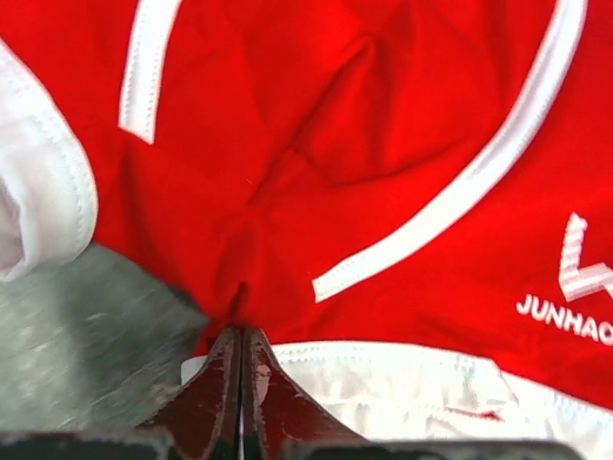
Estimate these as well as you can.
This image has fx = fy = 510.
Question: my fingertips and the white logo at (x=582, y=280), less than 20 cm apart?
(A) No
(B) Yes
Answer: (B)

